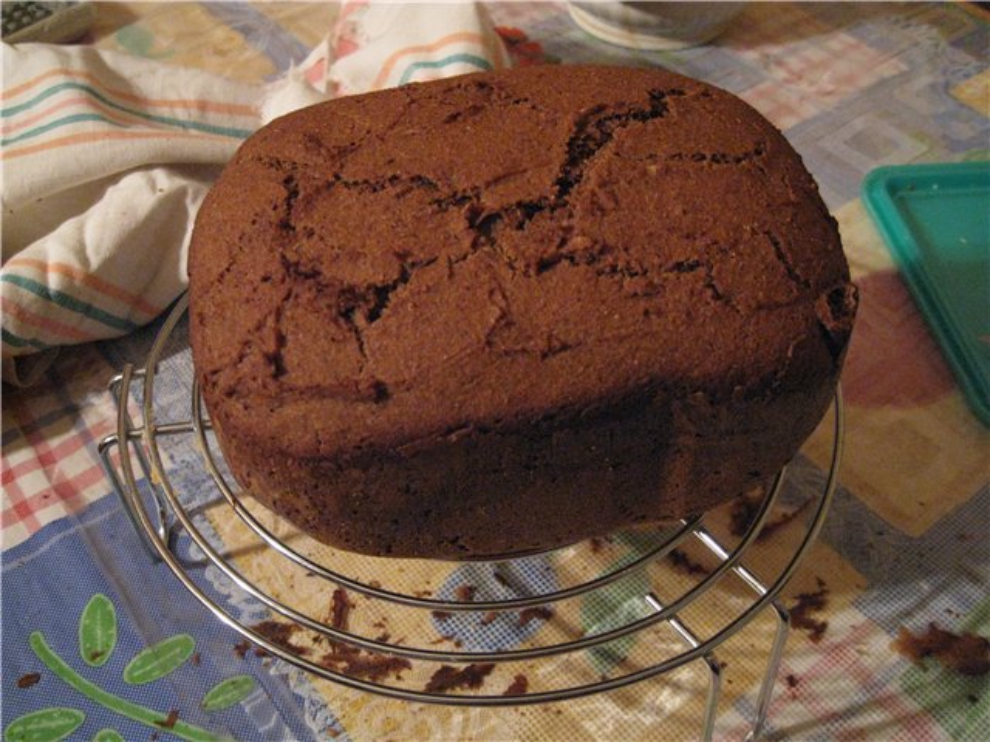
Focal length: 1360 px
the cracked bread crust distance from lens	37.2 centimeters.
the cracked bread crust width estimate	18.5 centimeters.
